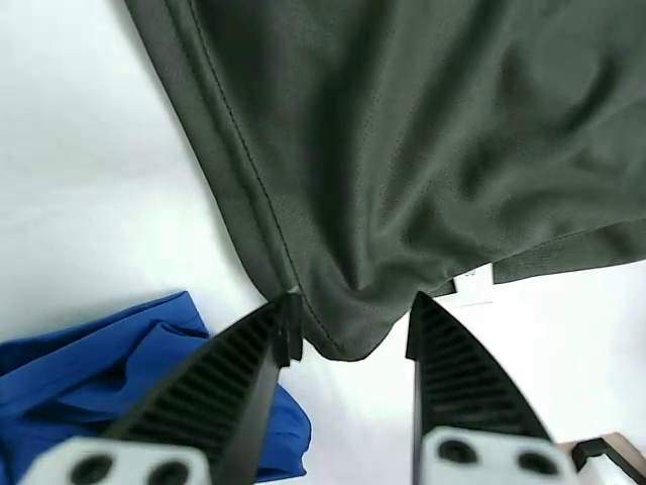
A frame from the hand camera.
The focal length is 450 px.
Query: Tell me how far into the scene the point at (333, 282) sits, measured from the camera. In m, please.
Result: 0.192
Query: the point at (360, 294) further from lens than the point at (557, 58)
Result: Yep
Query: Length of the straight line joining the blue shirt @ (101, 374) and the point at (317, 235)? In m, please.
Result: 0.108
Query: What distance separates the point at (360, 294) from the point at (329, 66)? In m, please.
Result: 0.092
